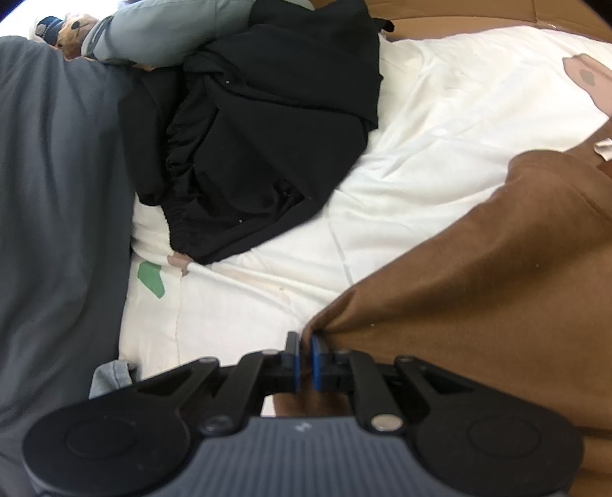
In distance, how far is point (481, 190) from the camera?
0.157 metres

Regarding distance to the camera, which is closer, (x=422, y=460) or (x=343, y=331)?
(x=422, y=460)

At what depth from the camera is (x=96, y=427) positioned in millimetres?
44

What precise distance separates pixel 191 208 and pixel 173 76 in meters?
0.146

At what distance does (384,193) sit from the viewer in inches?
6.99

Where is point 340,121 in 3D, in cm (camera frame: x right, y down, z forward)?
(2.4, -9.0, 19.1)

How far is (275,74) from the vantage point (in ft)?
0.625

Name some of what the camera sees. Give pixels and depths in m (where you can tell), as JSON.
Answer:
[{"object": "bedding", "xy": [422, 133], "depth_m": 0.187}, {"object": "grey-green sleeve", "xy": [170, 33]}]

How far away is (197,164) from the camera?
0.213m

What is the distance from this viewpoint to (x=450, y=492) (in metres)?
0.032

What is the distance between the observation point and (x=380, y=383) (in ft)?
0.249

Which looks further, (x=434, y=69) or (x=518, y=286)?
(x=434, y=69)

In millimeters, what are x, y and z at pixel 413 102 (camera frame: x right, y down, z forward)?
(84, -116, 197)

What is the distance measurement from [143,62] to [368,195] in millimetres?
261

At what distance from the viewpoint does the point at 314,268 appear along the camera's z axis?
0.572 ft

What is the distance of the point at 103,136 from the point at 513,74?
1.279 feet

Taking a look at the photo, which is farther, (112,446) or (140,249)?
(140,249)

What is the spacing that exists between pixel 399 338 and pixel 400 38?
381 millimetres
